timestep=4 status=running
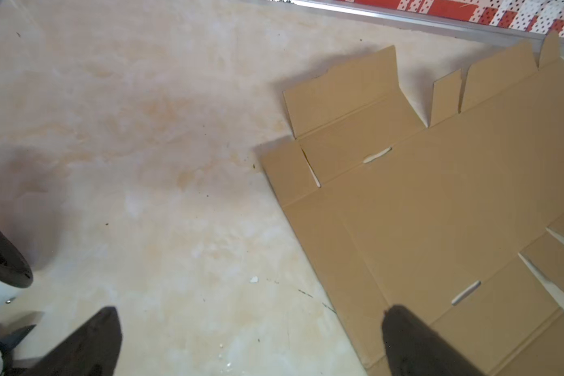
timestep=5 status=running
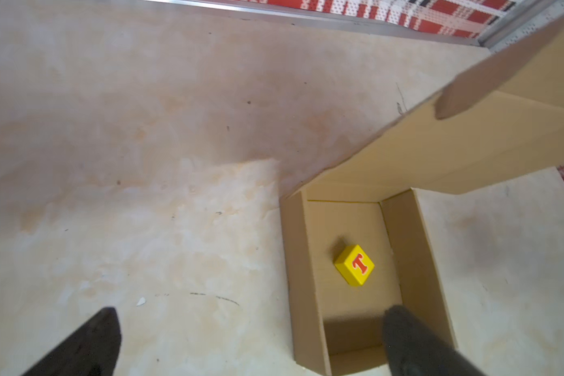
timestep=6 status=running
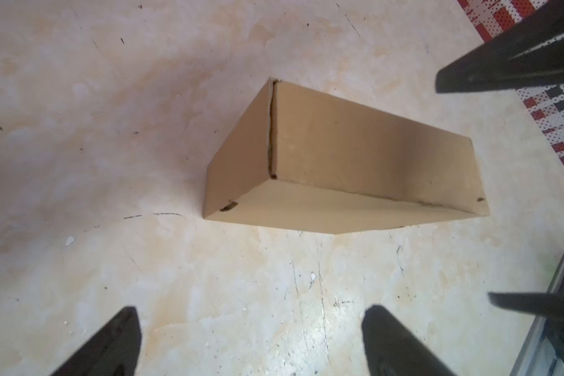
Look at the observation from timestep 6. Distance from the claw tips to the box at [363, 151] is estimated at 98 millimetres.
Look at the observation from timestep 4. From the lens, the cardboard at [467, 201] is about 295 millimetres away.
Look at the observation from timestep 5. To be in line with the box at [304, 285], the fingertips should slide 50 millimetres right.
